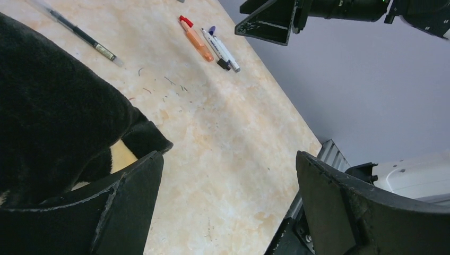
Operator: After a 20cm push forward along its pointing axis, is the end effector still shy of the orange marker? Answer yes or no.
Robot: Yes.
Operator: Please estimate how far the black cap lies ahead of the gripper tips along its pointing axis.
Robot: Approximately 38.2cm.
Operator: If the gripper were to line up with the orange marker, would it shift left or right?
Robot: Left.
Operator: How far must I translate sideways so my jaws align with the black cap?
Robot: Left by 1.5cm.
